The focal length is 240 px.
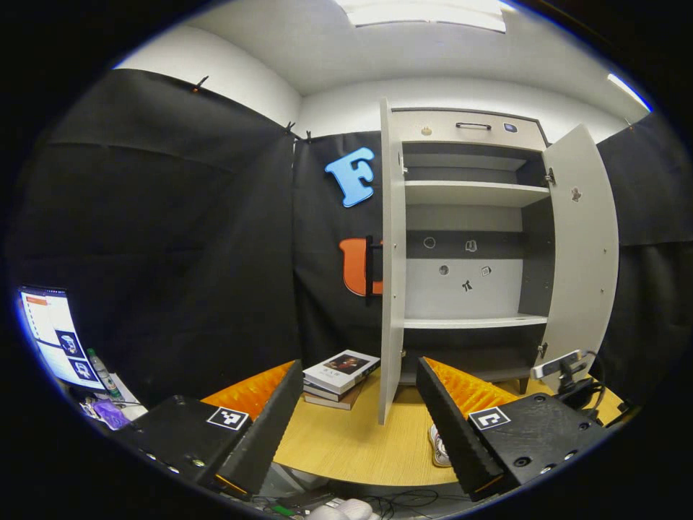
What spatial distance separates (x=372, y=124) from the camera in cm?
138.9

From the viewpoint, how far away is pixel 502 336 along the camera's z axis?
678mm

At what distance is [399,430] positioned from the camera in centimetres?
44.4

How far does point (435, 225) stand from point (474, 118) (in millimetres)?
444

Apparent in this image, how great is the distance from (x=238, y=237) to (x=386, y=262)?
2.149 feet

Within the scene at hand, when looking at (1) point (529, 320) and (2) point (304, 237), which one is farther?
(2) point (304, 237)

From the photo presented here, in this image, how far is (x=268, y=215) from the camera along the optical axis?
0.944 metres

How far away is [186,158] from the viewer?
0.559 m

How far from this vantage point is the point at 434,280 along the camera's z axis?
0.735 meters

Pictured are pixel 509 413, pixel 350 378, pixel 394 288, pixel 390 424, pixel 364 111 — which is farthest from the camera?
pixel 364 111

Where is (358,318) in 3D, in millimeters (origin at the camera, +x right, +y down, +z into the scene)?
(51, 303, 1016)

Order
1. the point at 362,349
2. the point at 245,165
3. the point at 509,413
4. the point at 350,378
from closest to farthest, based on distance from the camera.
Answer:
the point at 509,413 → the point at 350,378 → the point at 245,165 → the point at 362,349

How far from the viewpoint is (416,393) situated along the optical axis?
2.036ft

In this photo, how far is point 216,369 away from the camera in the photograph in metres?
0.639

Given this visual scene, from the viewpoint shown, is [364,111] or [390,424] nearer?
[390,424]

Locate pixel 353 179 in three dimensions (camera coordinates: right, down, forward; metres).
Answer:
(0.027, -0.435, 1.041)

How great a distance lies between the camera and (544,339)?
43.9 cm

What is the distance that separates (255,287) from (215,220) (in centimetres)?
32.7

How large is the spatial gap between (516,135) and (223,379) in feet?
4.457

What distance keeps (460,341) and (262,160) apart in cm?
116.7

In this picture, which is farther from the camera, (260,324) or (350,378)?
(260,324)

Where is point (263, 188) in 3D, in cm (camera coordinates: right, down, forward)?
(-36.5, -35.0, 91.2)

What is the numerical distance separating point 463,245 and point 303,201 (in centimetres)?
76.7
